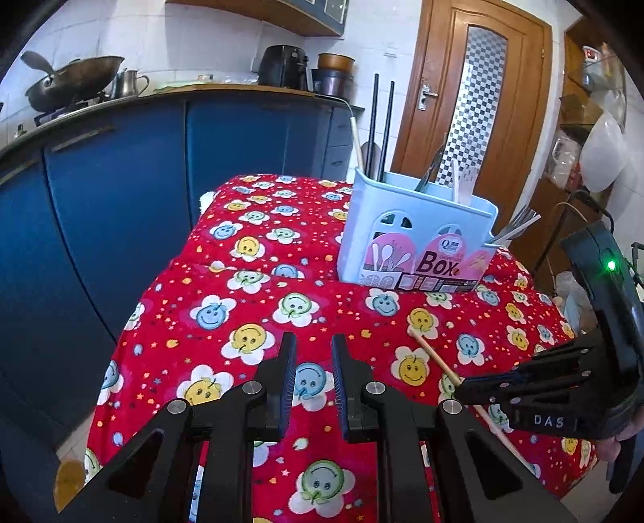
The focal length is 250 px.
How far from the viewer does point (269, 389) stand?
3.15 inches

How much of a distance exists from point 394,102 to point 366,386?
1.663 meters

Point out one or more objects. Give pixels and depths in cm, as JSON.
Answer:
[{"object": "fork", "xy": [466, 181], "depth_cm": 24.6}]

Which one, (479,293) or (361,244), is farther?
(479,293)

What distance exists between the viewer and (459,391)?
154 millimetres

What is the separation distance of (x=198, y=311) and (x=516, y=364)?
31.6cm

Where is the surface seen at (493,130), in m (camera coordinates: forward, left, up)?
(1.004, -1.047, 0.865)

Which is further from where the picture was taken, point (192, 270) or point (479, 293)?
point (479, 293)

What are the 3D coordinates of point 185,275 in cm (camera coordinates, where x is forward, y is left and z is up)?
(22.5, 13.2, 0.1)

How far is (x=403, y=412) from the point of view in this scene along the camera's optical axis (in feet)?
0.211

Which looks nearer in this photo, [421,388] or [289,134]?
[421,388]

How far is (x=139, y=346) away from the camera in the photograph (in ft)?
0.502

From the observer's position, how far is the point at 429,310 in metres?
0.238

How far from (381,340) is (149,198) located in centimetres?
62.1

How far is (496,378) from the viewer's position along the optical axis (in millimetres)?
132

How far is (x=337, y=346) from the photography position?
107mm

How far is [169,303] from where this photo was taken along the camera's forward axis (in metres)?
0.194

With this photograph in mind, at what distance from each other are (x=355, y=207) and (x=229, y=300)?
146mm
